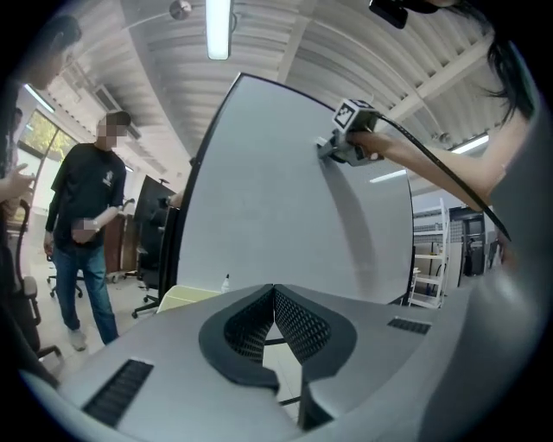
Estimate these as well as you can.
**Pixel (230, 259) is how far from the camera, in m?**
Around 0.267 m.

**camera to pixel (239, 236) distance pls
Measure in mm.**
I'd say 279 mm.

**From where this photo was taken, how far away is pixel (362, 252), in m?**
About 0.403 m from the camera.

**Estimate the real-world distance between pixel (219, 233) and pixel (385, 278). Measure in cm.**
Roughly 68.2 cm.

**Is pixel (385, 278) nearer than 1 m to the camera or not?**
yes

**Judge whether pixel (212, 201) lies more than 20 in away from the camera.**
no

